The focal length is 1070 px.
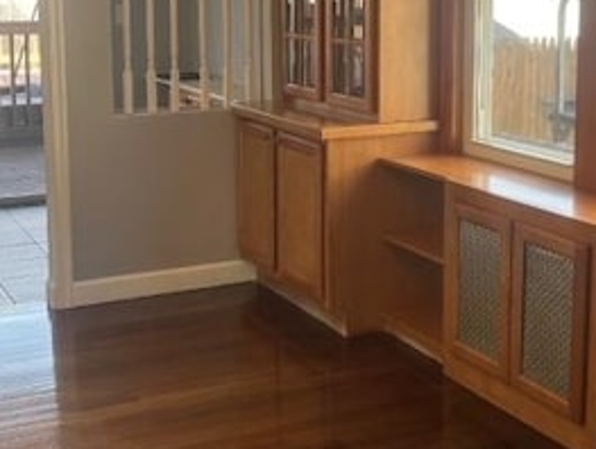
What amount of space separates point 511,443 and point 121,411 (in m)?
1.33

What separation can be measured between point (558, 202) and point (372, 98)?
1.12 metres

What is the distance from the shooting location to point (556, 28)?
3808 millimetres

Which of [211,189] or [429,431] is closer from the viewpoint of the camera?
[429,431]

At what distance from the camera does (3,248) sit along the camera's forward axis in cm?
604

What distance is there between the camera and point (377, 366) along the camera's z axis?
4.21 metres

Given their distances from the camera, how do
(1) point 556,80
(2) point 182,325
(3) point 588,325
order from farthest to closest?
(2) point 182,325, (1) point 556,80, (3) point 588,325

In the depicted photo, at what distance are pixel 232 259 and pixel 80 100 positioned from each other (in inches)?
42.8

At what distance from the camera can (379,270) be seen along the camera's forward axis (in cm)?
450

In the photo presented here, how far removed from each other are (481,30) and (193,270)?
1.86m

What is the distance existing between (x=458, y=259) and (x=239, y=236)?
163 centimetres

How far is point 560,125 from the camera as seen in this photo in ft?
12.6

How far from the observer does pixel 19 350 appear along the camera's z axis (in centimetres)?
442

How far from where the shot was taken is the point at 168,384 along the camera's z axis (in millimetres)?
4054

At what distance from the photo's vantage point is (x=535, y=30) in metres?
3.91

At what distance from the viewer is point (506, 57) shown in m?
4.10

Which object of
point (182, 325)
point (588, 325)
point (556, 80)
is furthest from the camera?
point (182, 325)

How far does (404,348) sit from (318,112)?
1.09 m

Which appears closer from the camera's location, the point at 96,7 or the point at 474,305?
the point at 474,305

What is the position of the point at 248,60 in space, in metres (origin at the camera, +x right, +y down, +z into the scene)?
(-0.25, -0.82, 5.33)

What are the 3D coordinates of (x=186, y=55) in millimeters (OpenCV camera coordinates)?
(-658, -1002, 6318)

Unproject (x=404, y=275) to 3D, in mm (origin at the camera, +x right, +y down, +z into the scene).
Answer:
(448, 211, 4534)
